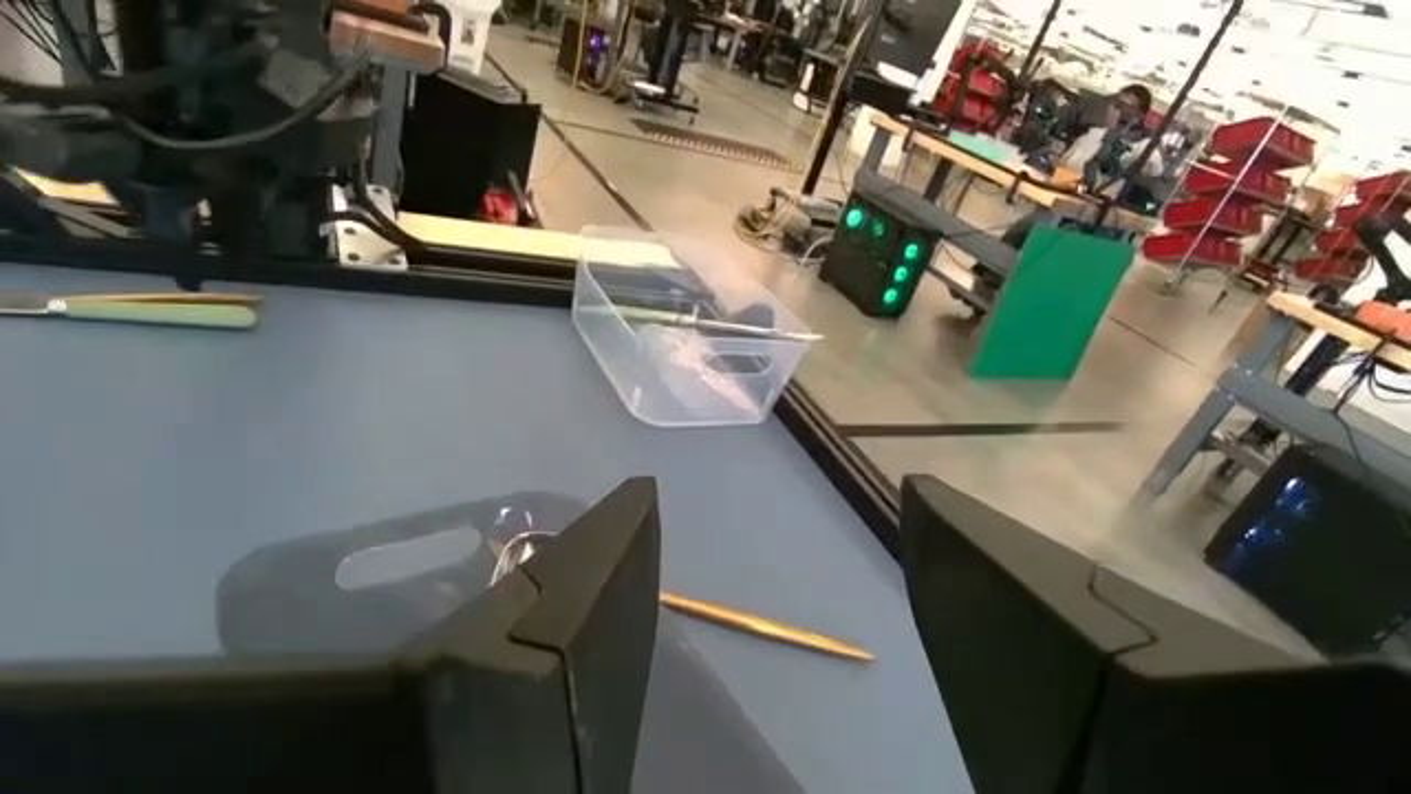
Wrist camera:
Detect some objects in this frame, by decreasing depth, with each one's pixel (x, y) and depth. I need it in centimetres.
red storage bin: [1213, 250], 553.5 cm
red storage bin: [982, 82], 387.1 cm
black computer tower: [880, 250], 358.5 cm
green board: [986, 148], 348.0 cm
green board: [1046, 314], 338.0 cm
black computer tower: [1321, 541], 240.9 cm
clear plastic container: [684, 338], 50.5 cm
gold utensil: [719, 614], 38.4 cm

